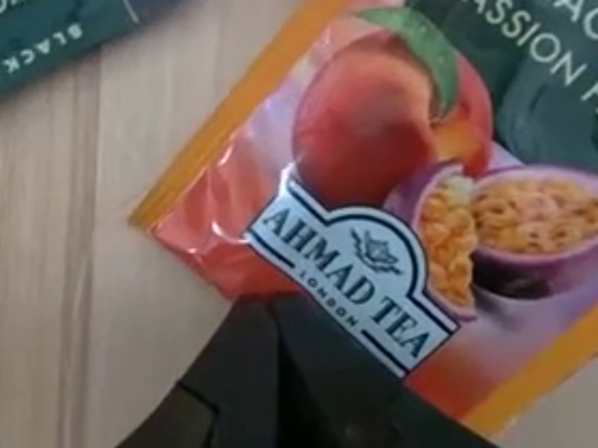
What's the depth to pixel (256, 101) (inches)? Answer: 4.2 inches
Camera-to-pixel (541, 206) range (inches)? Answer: 4.0 inches
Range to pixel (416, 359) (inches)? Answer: 4.2 inches
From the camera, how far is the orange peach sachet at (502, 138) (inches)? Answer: 4.0 inches
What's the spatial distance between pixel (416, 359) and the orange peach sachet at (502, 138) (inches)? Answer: 1.4 inches
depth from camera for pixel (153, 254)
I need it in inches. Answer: 4.4 inches
